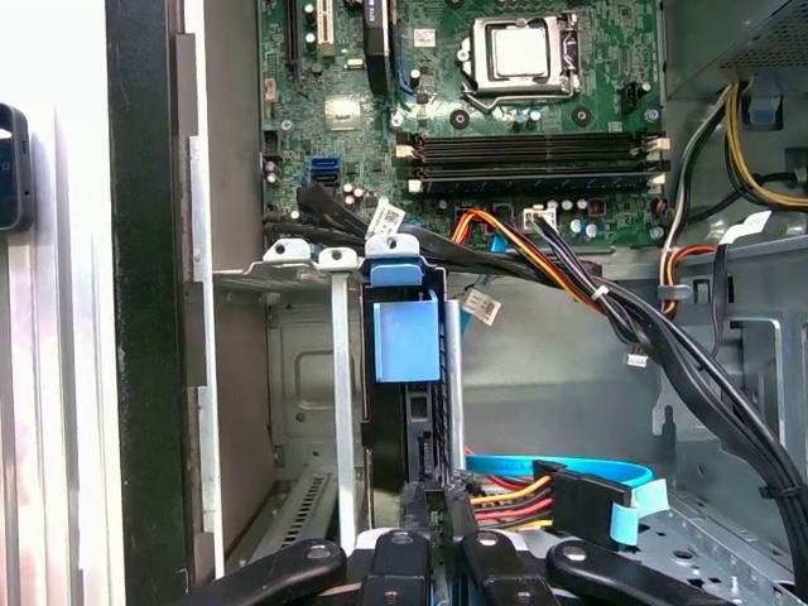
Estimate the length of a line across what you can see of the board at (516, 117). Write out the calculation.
Physical size ≈ 24.3 cm
Opposite edges: (263, 117), (660, 117)
Size in pixels = 660 - 263 = 397 px
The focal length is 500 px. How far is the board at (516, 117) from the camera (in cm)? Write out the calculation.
Distance = focal length × physical size / size in pixels = 500 × 24.3 / 397 = 30.6 cm
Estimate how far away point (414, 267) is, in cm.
15.8
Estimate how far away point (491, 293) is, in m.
0.322
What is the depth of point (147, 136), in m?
0.145
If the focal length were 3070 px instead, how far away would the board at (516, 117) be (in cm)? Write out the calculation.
Distance = focal length × physical size / size in pixels = 3070 × 24.3 / 397 = 187.9 cm
